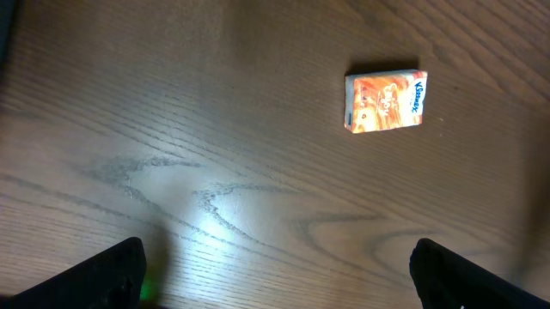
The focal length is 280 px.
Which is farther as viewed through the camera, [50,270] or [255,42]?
[50,270]

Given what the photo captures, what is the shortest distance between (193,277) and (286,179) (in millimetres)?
157

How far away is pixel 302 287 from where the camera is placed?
347 mm

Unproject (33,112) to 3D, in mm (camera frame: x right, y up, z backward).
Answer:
(-213, 38, -242)

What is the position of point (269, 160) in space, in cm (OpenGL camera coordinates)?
(-0.8, -0.6, -29.0)

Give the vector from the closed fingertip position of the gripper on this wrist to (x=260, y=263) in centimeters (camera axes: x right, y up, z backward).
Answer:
(-1.8, -9.4, -23.2)

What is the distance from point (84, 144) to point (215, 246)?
0.166 meters

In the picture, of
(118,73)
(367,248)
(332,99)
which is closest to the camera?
(118,73)

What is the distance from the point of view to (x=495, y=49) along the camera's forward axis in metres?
0.290

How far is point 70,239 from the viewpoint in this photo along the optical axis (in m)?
0.282

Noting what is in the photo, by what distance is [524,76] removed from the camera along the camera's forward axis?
30.5 centimetres

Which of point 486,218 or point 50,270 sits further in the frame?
point 486,218

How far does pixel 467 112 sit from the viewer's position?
1.011 feet

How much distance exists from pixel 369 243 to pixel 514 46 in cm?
26.7

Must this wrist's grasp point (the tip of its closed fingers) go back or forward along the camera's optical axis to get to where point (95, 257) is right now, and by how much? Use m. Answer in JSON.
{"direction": "back", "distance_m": 0.020}

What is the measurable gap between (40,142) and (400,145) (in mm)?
355

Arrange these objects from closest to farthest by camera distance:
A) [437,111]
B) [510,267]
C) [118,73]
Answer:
[118,73]
[437,111]
[510,267]

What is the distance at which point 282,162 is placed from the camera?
0.292 m

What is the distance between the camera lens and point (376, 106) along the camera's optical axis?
26.0 cm

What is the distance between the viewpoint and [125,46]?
0.779ft

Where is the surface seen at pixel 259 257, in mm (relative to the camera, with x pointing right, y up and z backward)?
(-20, -120, -324)

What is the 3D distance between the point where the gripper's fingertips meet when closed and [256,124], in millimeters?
193

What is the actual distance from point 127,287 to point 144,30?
221 millimetres

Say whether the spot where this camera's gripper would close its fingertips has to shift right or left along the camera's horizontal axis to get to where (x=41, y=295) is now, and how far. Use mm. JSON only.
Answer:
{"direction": "left", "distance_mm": 49}

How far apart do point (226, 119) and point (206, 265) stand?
0.556ft

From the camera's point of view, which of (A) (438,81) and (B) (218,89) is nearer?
(B) (218,89)

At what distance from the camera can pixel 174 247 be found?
0.994 ft
